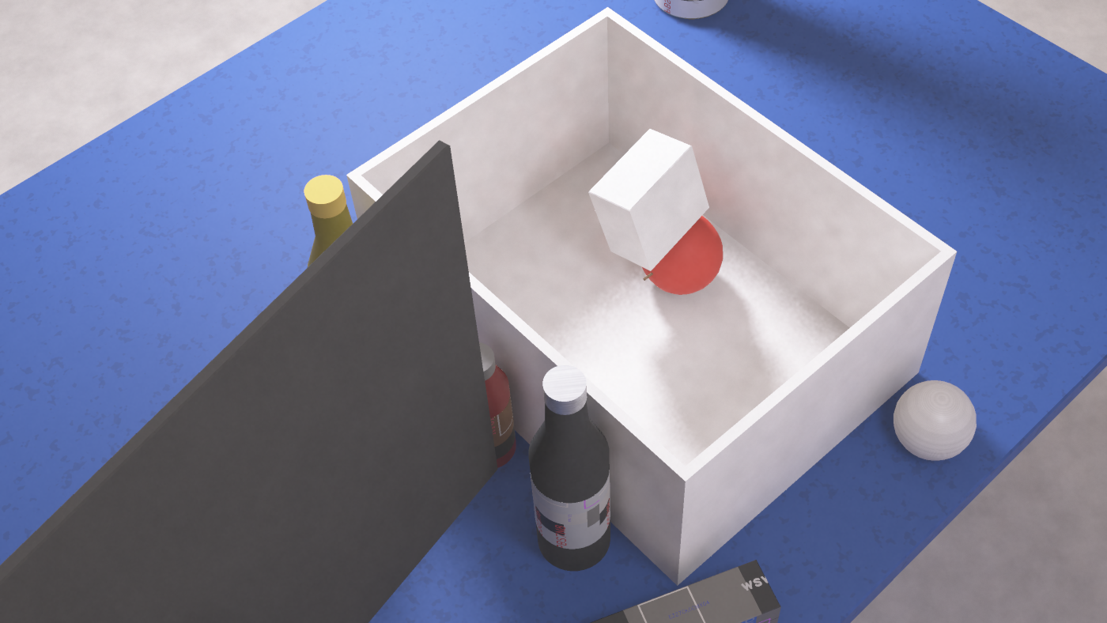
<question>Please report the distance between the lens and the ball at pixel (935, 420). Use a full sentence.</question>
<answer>The distance between the lens and the ball at pixel (935, 420) is 109.0 cm.</answer>
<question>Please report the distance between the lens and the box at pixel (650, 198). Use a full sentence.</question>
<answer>The distance between the lens and the box at pixel (650, 198) is 112.7 cm.</answer>
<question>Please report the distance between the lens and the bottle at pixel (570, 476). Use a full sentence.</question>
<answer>The distance between the lens and the bottle at pixel (570, 476) is 97.3 cm.</answer>
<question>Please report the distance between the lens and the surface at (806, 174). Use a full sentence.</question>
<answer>The distance between the lens and the surface at (806, 174) is 113.5 cm.</answer>
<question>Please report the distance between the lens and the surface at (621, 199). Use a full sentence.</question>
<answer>The distance between the lens and the surface at (621, 199) is 112.3 cm.</answer>
